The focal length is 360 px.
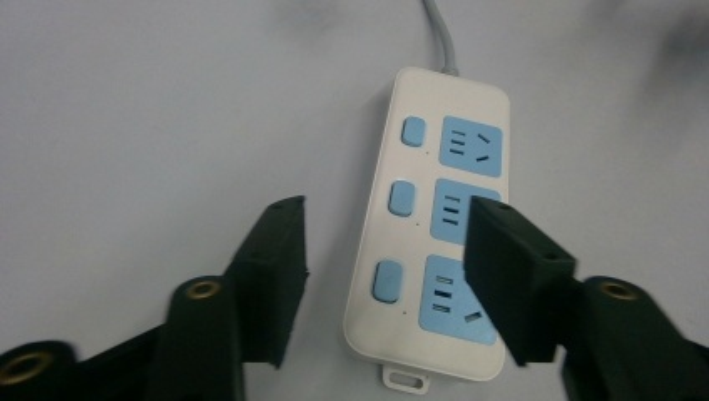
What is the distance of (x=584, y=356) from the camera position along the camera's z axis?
6.3 cm

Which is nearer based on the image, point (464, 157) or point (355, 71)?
point (464, 157)

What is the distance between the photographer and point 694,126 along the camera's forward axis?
0.26 meters

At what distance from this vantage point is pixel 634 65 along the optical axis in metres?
0.28

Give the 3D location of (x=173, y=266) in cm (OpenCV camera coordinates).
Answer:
(-9.0, 3.4, 18.1)

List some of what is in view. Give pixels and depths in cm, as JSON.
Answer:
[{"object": "power strip", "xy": [427, 157], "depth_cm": 19.1}]

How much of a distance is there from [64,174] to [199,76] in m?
0.10

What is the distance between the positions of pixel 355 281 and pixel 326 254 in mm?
35

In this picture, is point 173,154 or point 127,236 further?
point 173,154

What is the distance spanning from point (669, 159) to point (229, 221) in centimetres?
28.8

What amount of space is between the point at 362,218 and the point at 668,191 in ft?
0.66

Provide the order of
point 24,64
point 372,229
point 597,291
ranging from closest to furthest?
point 597,291, point 372,229, point 24,64

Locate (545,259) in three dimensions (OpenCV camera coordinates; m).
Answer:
(0.038, 0.012, 0.070)

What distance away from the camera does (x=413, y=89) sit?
0.695 feet

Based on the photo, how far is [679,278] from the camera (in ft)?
0.67

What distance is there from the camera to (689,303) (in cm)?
19.9

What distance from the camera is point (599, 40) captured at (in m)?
0.29

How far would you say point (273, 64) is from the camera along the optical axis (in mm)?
248
